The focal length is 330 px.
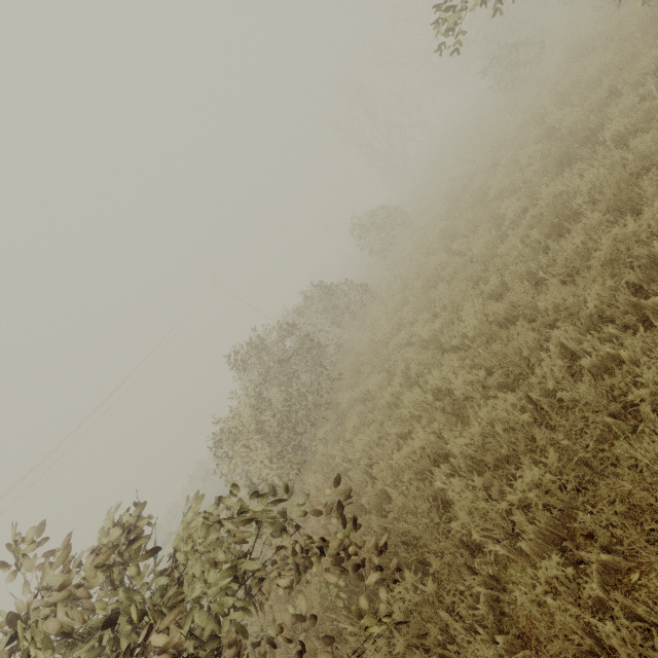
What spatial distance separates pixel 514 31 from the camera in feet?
53.2

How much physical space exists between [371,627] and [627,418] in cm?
293

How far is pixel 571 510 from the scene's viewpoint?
2951mm

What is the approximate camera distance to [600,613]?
2182 mm

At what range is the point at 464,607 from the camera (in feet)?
10.0

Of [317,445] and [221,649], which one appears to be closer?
[221,649]

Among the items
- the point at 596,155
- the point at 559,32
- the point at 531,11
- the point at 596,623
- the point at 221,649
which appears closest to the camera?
the point at 596,623

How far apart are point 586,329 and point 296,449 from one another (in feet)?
25.2

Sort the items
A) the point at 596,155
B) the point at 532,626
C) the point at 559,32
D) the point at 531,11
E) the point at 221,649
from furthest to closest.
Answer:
the point at 531,11
the point at 559,32
the point at 596,155
the point at 221,649
the point at 532,626

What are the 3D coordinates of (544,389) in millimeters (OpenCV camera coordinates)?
(2499, 698, 3816)

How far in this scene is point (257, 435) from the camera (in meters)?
8.59

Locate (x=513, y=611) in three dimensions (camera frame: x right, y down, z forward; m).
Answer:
(1.62, 2.48, 2.89)

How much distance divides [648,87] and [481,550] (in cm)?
771

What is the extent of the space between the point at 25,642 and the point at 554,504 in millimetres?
4474

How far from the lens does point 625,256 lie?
3.65 m

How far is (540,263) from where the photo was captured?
5.32 m

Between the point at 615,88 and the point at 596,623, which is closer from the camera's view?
the point at 596,623

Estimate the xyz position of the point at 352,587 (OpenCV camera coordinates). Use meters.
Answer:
(0.32, 3.58, 4.55)

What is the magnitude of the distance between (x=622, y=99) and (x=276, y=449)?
10.6 meters

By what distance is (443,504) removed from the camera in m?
4.31

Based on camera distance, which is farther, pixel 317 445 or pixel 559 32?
pixel 559 32

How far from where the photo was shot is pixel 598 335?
3.55 meters
